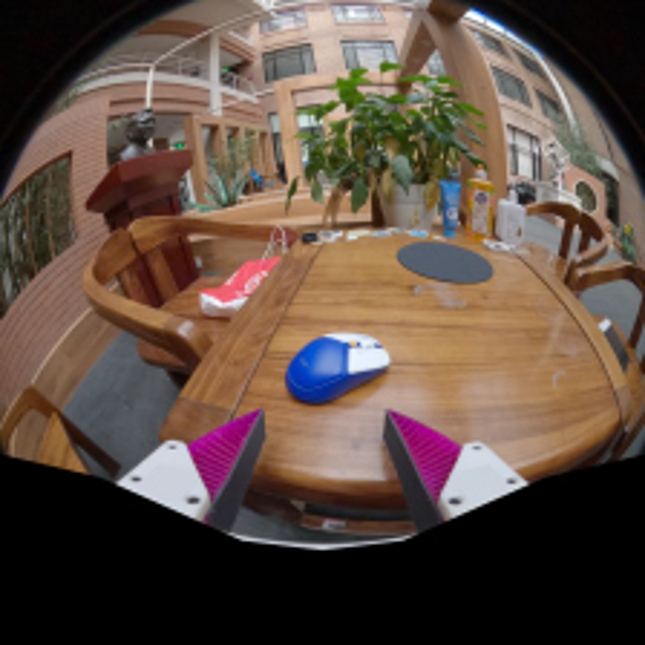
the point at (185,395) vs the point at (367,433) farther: the point at (185,395)
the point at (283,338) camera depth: 0.323 meters
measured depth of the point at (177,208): 1.359 meters
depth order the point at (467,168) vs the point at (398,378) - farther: the point at (467,168)
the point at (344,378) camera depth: 0.225 meters
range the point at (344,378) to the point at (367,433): 0.054 meters
